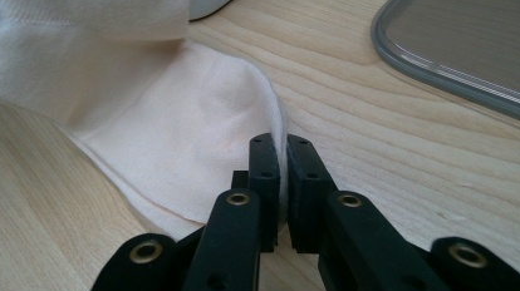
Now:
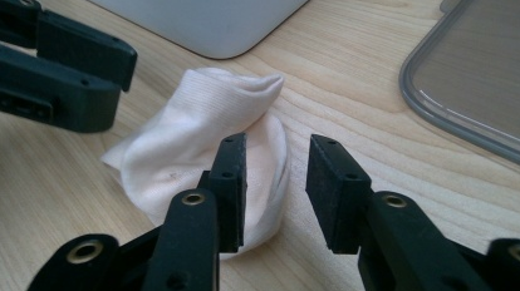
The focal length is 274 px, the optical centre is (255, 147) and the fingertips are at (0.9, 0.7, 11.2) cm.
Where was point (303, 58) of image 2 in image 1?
[273, 16]
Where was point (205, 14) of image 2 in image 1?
out of view
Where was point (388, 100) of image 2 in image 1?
[360, 53]
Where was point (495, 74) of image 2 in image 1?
[473, 23]
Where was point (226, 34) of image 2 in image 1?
out of view
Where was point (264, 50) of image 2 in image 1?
[232, 11]
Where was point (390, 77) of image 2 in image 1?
[361, 30]
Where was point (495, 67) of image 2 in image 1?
[473, 16]
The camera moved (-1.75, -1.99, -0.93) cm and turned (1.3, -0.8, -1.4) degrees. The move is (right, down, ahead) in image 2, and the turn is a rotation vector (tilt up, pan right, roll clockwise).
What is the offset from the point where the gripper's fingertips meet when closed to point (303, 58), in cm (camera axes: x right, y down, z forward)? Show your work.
Same point in image 1: (273, 16)
Lens distortion: small
Corrected for the turn = (273, 16) rotated by (-1.3, 0.8, 1.4) degrees = (280, 24)
Parallax in y = 24 - 58 = -34 px
Pixels from centre = 24 - 147 = -123 px
Depth = (focal length * move down - pixels from centre * move ahead) / parallax = (274 * (-1.99) - (-123) * (-0.93)) / (-34) = (-545.26 - 114.39) / (-34) = -659.65 / (-34) = 19.4 cm
Right of the camera = (x - centre x) * depth / focal length = (303 - 255) * 19.4 / 274 = 3.4 cm
Down from the camera = (y - centre y) * depth / focal length = (58 - 147) * 19.4 / 274 = -6.3 cm
Offset = (right, down, depth) - fingertips = (3.4, -6.3, 19.4) - (0.9, 0.7, 11.2) = (2.5, -7.0, 8.2) cm
Would closing now pinch that exact spot? no
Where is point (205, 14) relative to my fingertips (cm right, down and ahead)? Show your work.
Same point in image 1: out of view, so can't triangulate
Depth by eye: about 16.7 cm
Right of the camera = (x - centre x) * depth / focal length = (205 - 255) * 16.7 / 274 = -3.0 cm
Down from the camera = (y - centre y) * depth / focal length = (14 - 147) * 16.7 / 274 = -8.1 cm
Offset = (right, down, depth) - fingertips = (-3.0, -8.1, 16.7) - (0.9, 0.7, 11.2) = (-3.9, -8.8, 5.5) cm
Would closing now pinch that exact spot? no
